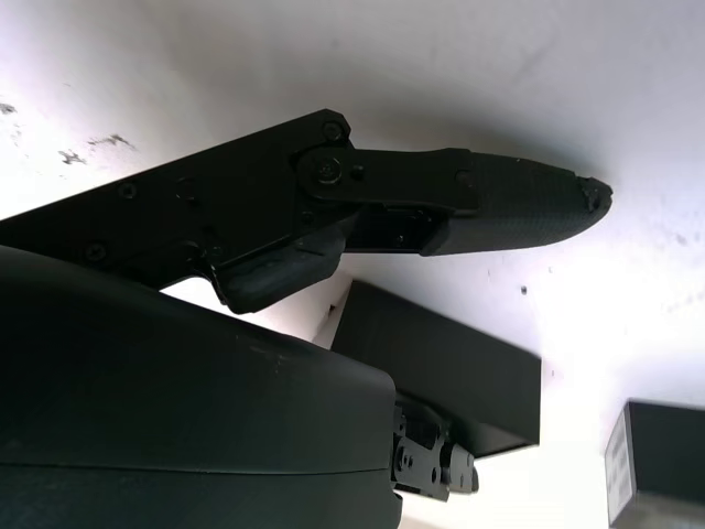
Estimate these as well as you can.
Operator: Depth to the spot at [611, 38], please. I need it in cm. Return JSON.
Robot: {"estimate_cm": 8.6}
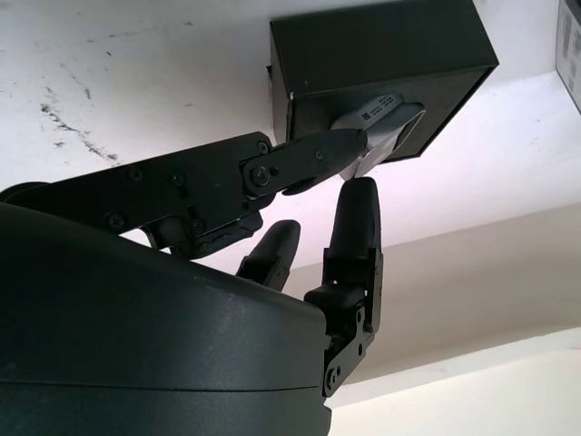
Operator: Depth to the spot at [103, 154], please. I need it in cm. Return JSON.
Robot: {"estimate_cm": 18.2}
